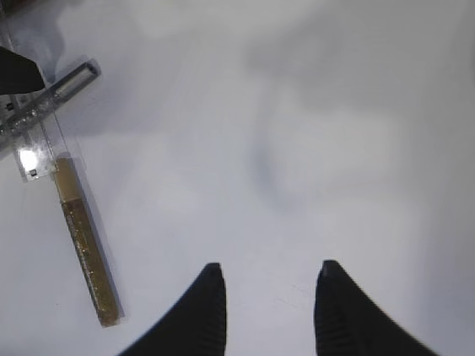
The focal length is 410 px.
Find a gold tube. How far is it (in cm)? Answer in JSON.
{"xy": [73, 208], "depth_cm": 30.5}
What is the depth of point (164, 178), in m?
0.31
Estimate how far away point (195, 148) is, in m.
0.30
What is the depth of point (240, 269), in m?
0.30
